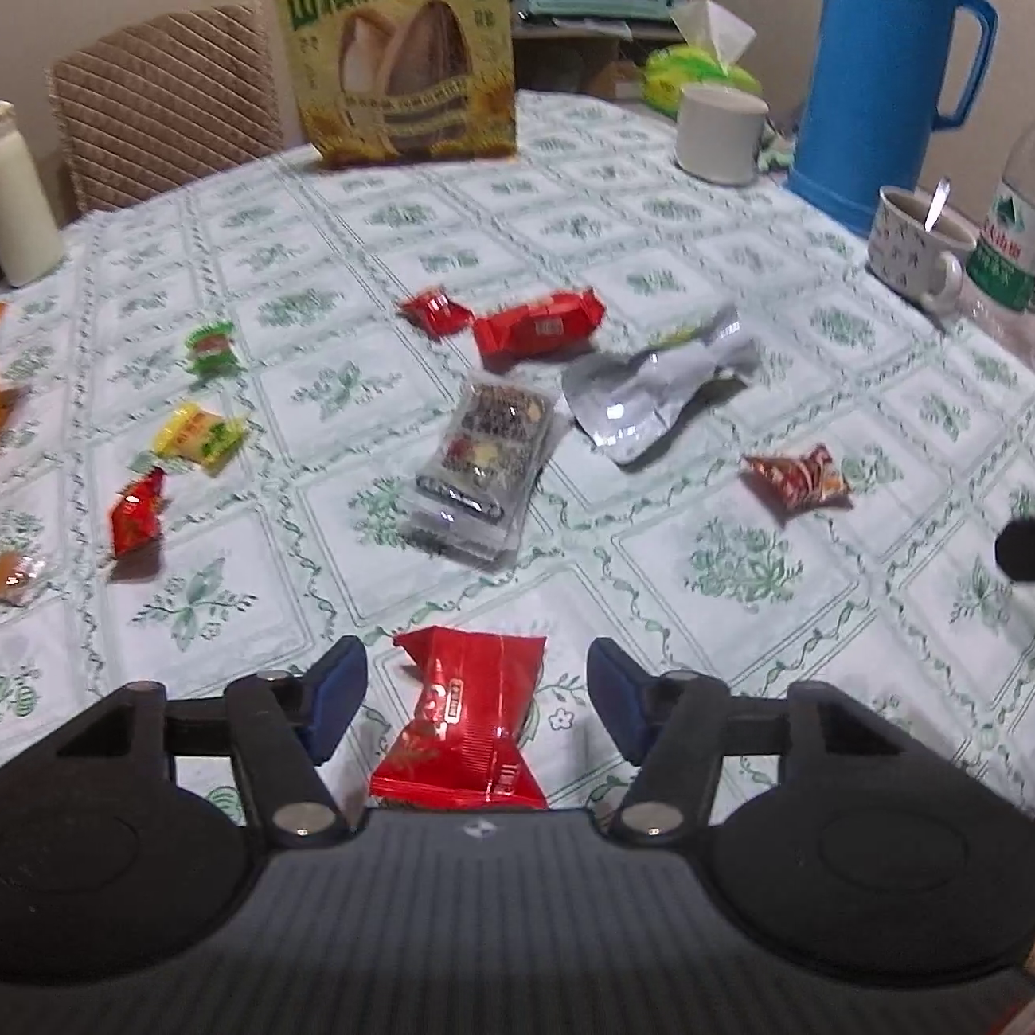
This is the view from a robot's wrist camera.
longest dimension the red bar Approx. 2.6 inches
Planning a pinch grasp on the red bar: how wide is it? Approx. 1.0 inches
Which is nearest the camera out of the red bar and the red snack packet? The red snack packet
